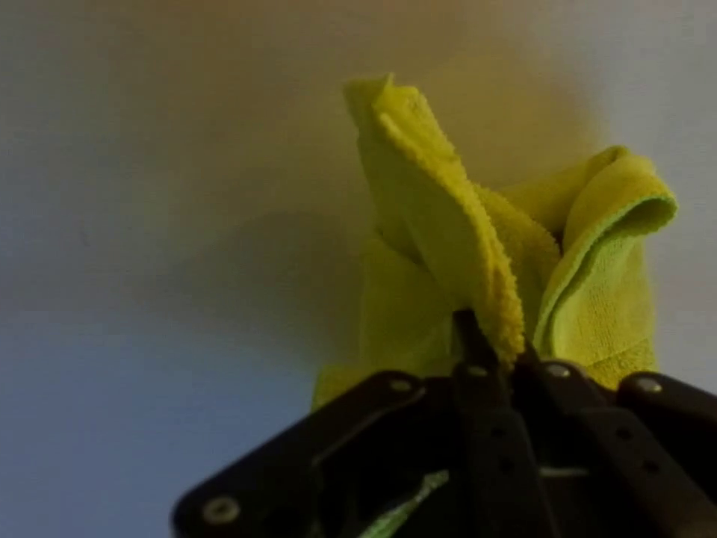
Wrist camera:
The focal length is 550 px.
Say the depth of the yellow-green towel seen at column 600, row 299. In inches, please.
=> roughly 8.5in
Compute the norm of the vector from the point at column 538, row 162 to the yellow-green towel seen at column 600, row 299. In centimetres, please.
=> roughly 7.7cm
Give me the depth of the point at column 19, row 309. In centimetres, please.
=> roughly 24.7cm
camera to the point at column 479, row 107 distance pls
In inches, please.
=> roughly 9.9in
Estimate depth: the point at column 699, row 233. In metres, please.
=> roughly 0.274m
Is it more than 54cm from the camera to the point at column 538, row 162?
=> no
